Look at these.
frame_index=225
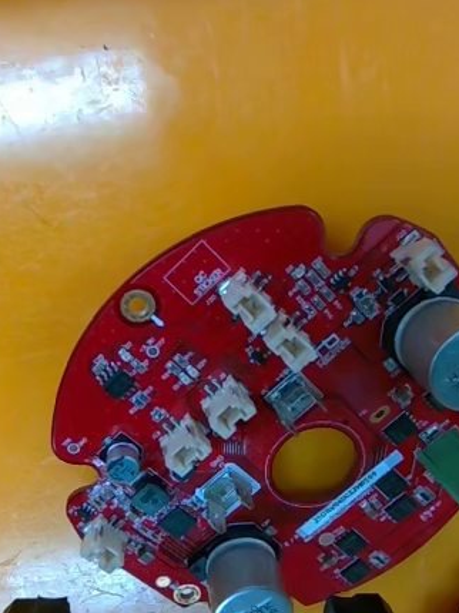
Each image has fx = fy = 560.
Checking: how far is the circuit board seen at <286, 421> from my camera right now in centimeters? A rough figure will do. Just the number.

10

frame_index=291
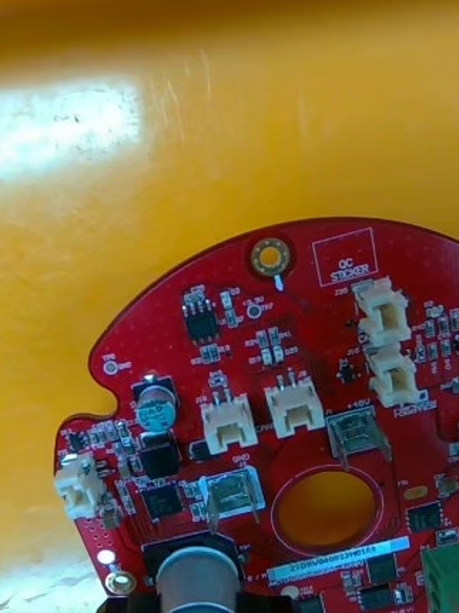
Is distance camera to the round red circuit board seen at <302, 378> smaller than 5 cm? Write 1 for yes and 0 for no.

0

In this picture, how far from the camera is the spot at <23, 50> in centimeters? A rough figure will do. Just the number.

10

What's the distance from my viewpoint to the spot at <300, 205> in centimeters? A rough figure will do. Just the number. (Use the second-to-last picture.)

10

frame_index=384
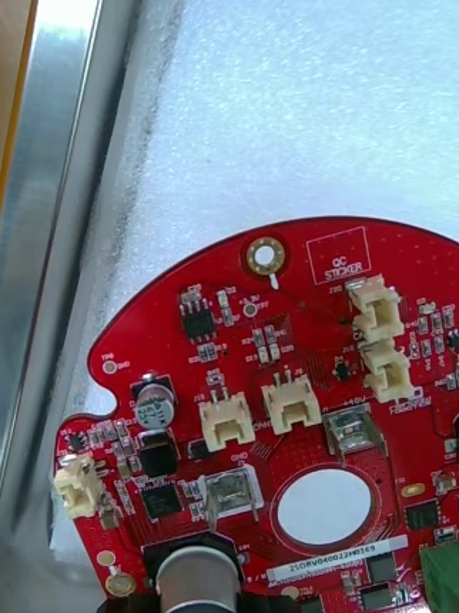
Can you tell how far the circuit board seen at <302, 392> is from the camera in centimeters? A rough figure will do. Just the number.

11

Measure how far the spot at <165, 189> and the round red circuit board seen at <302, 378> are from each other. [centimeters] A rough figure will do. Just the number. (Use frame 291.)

5

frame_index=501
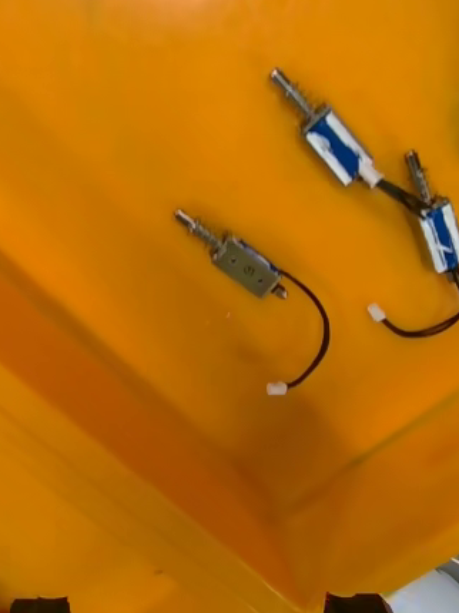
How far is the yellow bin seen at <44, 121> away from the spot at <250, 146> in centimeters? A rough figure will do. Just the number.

8

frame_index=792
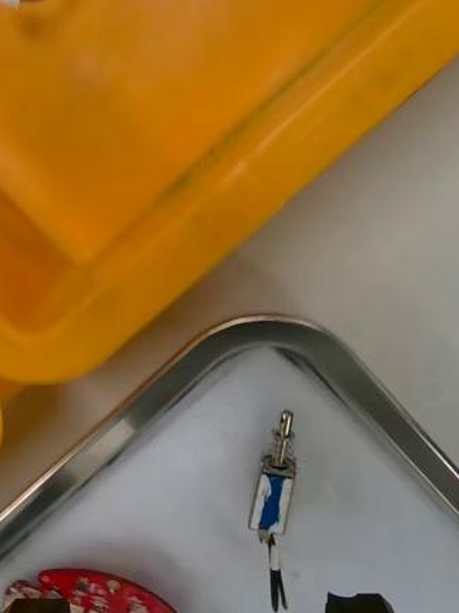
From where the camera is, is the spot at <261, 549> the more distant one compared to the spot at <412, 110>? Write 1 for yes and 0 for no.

1

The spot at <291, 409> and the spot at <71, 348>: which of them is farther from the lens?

spot at <291, 409>

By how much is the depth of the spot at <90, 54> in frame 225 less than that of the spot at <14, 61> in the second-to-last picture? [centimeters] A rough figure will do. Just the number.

12

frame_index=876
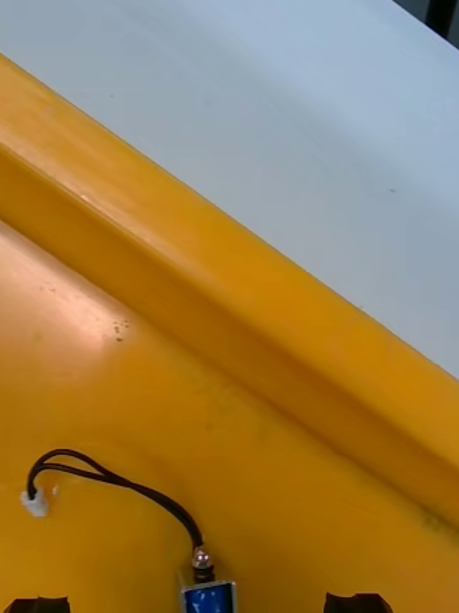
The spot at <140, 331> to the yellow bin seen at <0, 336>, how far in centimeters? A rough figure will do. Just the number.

4

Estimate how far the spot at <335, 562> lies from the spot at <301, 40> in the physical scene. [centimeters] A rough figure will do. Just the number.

17

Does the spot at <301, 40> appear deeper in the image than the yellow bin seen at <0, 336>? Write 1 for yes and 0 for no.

1

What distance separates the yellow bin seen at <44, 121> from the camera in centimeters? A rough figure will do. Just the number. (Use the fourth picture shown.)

23

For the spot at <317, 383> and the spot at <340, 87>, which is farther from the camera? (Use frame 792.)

spot at <317, 383>

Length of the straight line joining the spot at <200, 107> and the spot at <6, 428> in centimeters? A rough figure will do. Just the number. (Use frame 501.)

15

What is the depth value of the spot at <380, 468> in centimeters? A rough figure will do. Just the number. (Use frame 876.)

16

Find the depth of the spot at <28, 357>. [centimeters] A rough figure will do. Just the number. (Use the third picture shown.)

12

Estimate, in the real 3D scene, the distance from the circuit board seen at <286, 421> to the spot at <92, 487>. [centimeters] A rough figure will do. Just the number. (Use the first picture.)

4

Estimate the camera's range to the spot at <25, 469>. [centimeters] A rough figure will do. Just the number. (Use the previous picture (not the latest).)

24

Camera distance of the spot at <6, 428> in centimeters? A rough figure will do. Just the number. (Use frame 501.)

21

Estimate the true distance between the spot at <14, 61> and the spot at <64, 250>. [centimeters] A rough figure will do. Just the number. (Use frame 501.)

8

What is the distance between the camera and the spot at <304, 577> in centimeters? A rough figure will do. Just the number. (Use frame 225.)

12

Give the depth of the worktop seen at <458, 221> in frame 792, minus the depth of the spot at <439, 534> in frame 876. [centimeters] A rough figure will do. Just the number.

4

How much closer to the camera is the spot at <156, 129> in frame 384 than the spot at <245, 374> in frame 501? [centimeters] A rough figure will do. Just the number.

15

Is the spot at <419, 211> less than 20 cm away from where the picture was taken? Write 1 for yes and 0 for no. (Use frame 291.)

1

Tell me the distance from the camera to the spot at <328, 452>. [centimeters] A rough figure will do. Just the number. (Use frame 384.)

11

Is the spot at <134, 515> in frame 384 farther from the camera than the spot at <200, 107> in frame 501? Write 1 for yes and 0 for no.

0

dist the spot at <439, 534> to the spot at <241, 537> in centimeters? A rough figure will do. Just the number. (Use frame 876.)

6

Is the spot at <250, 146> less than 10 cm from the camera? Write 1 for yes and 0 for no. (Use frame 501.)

0

